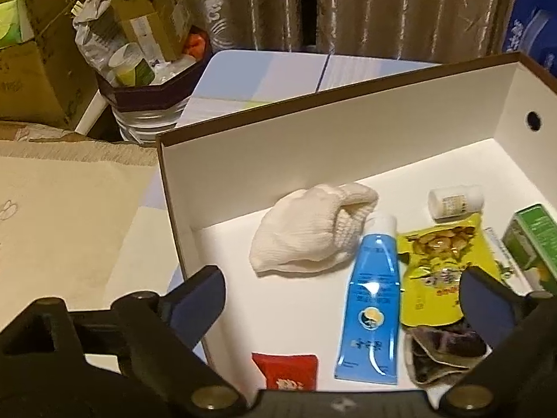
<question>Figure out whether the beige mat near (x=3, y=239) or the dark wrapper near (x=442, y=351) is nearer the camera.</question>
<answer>The dark wrapper</answer>
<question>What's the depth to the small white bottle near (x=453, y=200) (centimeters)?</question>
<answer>38.0 cm</answer>
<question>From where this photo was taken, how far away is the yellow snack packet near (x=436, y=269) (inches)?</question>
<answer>12.7 in</answer>
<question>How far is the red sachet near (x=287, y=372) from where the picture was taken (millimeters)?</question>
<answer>280 mm</answer>
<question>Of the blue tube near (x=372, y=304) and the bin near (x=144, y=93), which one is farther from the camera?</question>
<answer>The bin</answer>
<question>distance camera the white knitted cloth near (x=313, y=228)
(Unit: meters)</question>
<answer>0.321 m</answer>
